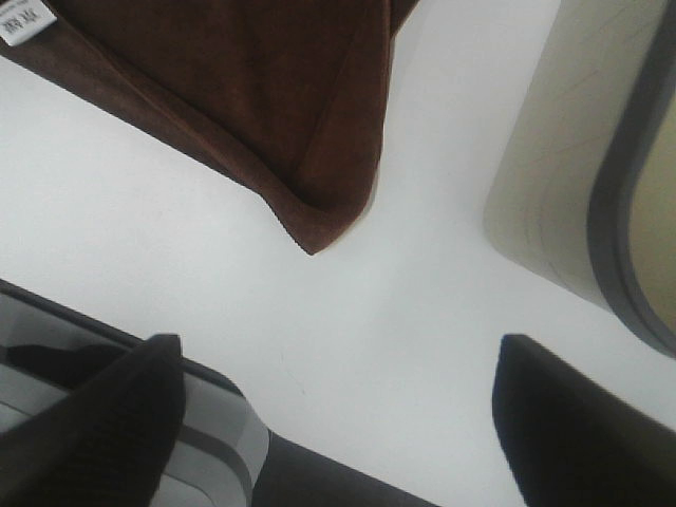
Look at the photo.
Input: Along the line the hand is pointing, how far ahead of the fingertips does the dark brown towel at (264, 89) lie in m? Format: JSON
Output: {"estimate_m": 0.25}
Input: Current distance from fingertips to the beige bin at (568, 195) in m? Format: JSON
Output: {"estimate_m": 0.14}
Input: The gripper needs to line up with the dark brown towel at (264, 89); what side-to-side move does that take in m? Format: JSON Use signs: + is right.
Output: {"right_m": -0.04}
